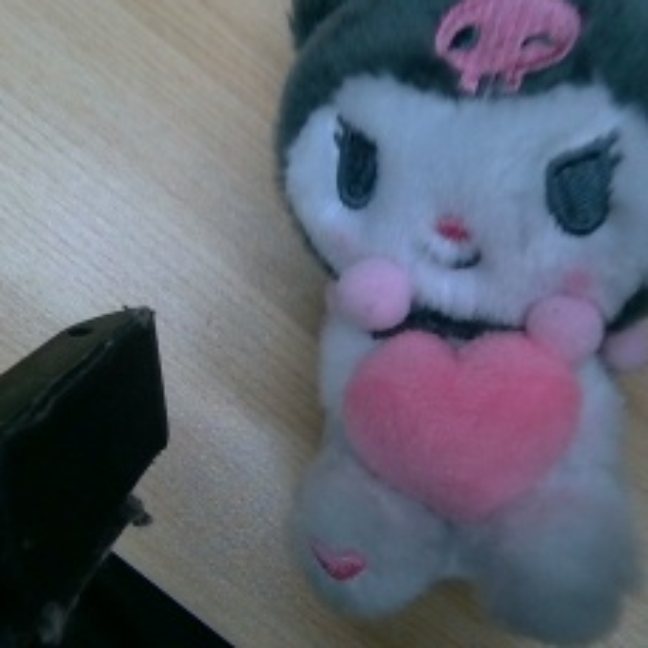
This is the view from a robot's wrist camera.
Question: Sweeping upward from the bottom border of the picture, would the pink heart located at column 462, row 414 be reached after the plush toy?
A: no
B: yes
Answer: A

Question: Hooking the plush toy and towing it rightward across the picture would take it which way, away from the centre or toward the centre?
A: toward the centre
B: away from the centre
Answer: B

